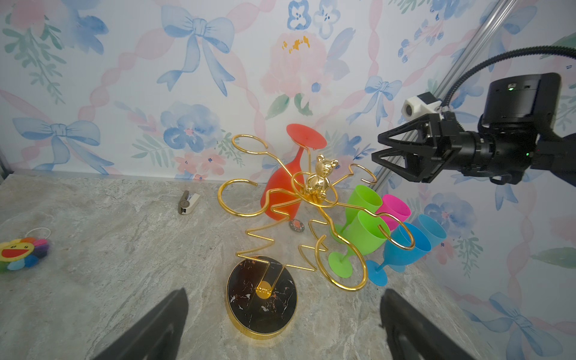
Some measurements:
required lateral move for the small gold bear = Right
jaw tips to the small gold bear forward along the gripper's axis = 16.8 centimeters
